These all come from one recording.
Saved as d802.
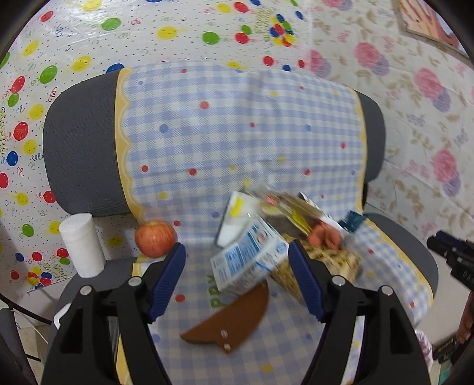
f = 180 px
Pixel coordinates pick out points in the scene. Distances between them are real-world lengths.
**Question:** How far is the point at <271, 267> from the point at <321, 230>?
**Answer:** Around 8.1 centimeters, point to point.

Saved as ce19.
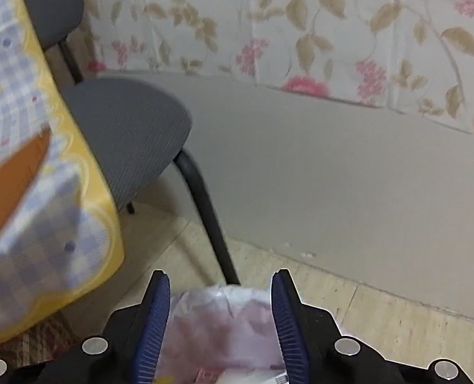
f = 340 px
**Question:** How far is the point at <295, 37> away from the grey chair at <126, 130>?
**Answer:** My estimate is 28.9 centimeters.

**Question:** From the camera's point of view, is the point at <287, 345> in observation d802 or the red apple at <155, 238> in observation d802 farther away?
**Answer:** the red apple at <155, 238> in observation d802

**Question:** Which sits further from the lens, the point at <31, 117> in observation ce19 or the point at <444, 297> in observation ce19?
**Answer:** The point at <444, 297> in observation ce19.

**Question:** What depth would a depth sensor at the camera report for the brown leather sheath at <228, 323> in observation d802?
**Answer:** 19.3 centimeters or so.

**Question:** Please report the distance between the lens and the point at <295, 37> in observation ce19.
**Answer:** Maybe 46.4 centimeters.

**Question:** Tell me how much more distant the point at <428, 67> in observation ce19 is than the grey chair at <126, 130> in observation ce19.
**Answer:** Around 5.1 centimeters deeper.

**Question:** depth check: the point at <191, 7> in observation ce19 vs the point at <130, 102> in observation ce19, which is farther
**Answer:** The point at <191, 7> in observation ce19 is deeper.

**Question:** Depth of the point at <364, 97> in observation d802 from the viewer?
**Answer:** It's 37.3 centimeters away.

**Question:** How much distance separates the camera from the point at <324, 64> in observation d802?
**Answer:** It's 53.3 centimeters away.

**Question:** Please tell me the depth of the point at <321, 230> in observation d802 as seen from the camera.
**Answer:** Close to 22.2 centimeters.

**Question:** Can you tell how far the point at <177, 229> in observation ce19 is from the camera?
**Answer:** The camera is 87.9 centimeters from the point at <177, 229> in observation ce19.

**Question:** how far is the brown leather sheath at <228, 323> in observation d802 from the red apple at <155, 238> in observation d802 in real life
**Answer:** My estimate is 19.2 centimeters.

